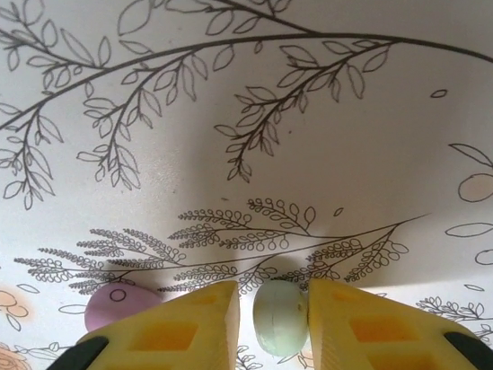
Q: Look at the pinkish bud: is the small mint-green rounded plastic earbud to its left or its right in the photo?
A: right
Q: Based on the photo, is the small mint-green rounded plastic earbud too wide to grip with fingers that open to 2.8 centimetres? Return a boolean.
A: false
